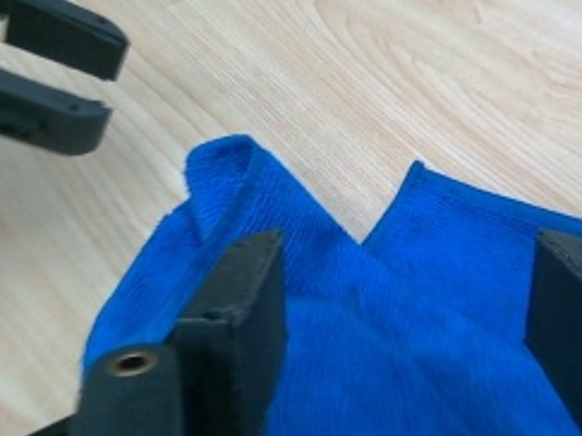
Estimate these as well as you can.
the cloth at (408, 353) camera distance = 6 inches
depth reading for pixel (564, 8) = 11 inches
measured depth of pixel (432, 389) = 6 inches
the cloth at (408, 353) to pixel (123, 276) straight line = 4 inches
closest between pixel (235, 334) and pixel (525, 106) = pixel (235, 334)
